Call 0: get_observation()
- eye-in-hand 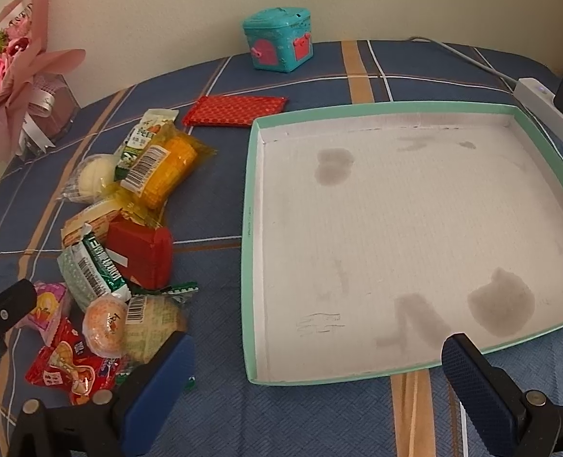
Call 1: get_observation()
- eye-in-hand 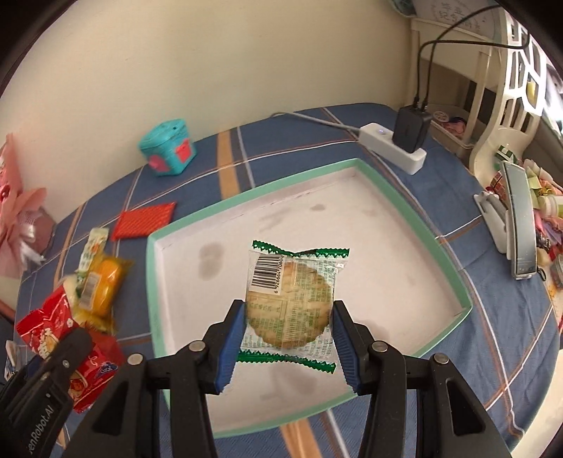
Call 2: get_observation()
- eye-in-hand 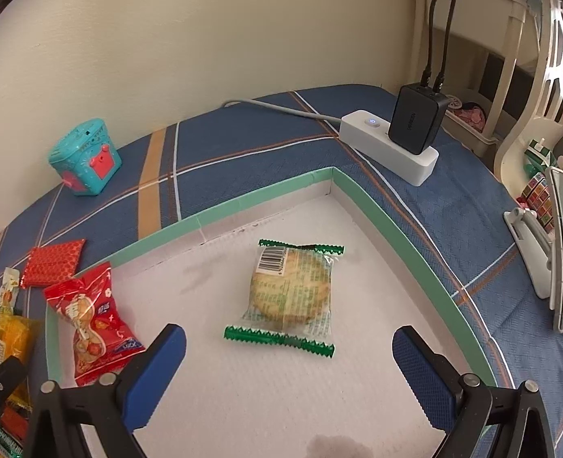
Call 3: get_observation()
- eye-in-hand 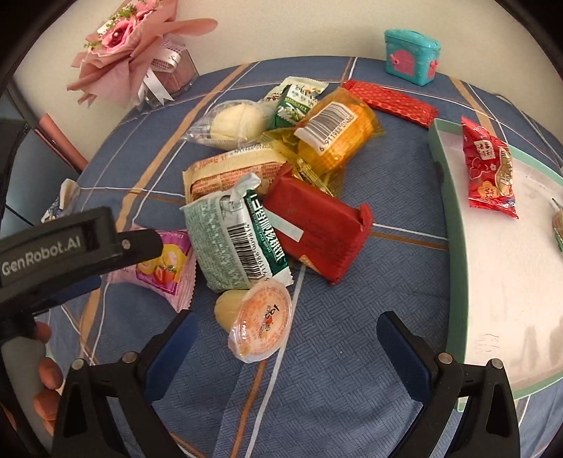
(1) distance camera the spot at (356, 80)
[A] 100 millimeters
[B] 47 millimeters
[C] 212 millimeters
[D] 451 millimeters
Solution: C
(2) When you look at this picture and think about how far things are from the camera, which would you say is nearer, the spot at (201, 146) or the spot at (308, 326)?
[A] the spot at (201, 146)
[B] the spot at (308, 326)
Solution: B
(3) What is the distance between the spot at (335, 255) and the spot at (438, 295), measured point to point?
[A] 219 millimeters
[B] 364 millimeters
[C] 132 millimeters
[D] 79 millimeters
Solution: D
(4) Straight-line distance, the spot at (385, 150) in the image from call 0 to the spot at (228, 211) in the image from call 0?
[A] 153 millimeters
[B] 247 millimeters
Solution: A
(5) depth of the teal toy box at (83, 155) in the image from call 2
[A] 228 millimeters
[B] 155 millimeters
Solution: A
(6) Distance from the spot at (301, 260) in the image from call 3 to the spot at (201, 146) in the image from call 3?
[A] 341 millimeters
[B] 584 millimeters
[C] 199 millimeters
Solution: C
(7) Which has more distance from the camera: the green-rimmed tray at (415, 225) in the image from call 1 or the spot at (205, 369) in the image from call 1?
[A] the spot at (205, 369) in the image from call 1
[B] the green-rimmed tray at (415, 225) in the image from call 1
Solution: B
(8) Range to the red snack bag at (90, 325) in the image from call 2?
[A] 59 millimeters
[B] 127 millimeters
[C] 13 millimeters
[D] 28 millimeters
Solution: B
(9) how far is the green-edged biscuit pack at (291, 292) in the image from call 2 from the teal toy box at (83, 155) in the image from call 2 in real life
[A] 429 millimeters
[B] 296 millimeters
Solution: B
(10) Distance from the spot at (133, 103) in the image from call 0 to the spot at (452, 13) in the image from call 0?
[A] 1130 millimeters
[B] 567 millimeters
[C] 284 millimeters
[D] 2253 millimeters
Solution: B
